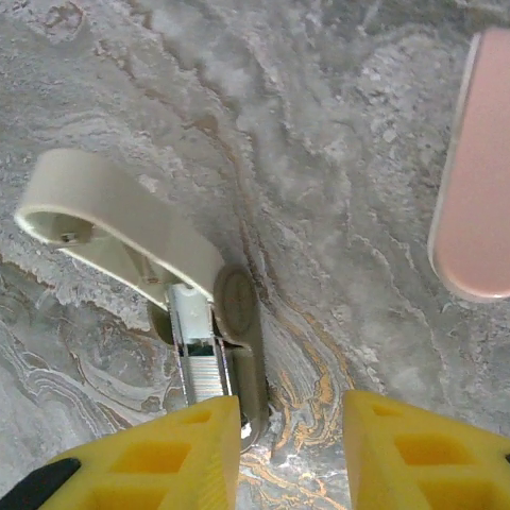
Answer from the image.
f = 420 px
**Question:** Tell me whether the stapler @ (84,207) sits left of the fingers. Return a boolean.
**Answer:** true

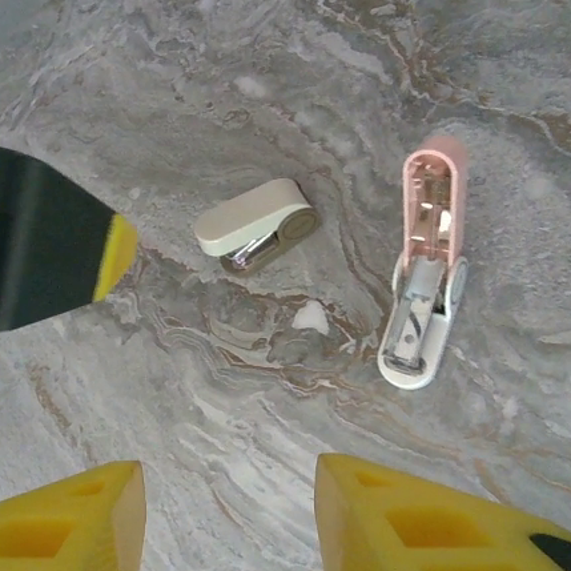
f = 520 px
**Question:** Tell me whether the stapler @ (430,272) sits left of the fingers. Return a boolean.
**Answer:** false

